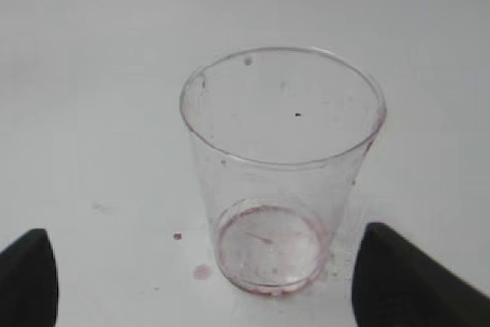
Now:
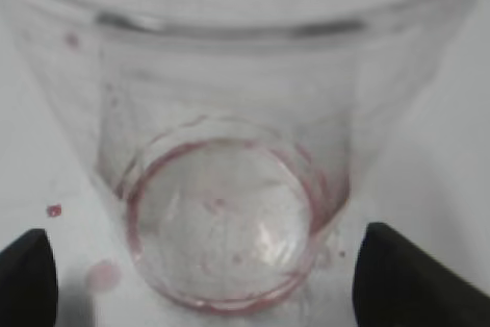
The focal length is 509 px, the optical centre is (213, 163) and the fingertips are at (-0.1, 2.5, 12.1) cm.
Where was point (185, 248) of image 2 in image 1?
[247, 261]
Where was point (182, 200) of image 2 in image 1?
[247, 236]
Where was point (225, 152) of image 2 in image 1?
[271, 213]
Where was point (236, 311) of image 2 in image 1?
[272, 296]
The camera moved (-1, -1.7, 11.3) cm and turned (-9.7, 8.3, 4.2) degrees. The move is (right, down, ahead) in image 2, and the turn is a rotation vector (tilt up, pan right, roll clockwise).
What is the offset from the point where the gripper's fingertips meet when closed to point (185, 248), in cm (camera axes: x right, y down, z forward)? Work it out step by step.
Same point in image 1: (247, 261)
Lens distortion: small
Corrected for the turn = (247, 261) rotated by (9.7, -8.3, -4.2) degrees = (177, 174)
Shift in y = 174 − 248 = -74 px
Pixels from centre = 174 − 163 = 11 px
Depth = (focal length × move down − pixels from centre × move ahead) / shift = (509 × (-1.7) − 11 × 11.3) / (-74) = (-865.3 − 124.3) / (-74) = -989.6 / (-74) = 13.4 cm
Right of the camera = (x − centre x) × depth / focal length = (185 − 213) × 13.4 / 509 = -0.7 cm
Down from the camera = (y − centre y) × depth / focal length = (248 − 163) × 13.4 / 509 = 2.2 cm
From the fingertips = (right, down, depth) − fingertips = (-0.7, 2.2, 13.4) − (-0.1, 2.5, 12.1) = (-0.6, -0.3, 1.3) cm
Between the fingers? maybe
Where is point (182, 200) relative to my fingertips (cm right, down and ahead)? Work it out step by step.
Same point in image 1: (247, 236)
Lens distortion: small
Corrected for the turn = (247, 236) rotated by (9.7, -8.3, -4.2) degrees = (175, 149)
Shift in y = 149 − 200 = -51 px
Pixels from centre = 149 − 163 = -14 px
Depth = (focal length × move down − pixels from centre × move ahead) / shift = (509 × (-1.7) − (-14) × 11.3) / (-51) = (-865.3 − (-158.2)) / (-51) = -707.1 / (-51) = 13.9 cm
Right of the camera = (x − centre x) × depth / focal length = (182 − 213) × 13.9 / 509 = -0.8 cm
Down from the camera = (y − centre y) × depth / focal length = (200 − 163) × 13.9 / 509 = 1.0 cm
From the fingertips = (right, down, depth) − fingertips = (-0.8, 1.0, 13.9) − (-0.1, 2.5, 12.1) = (-0.7, -1.5, 1.8) cm
Between the fingers? no
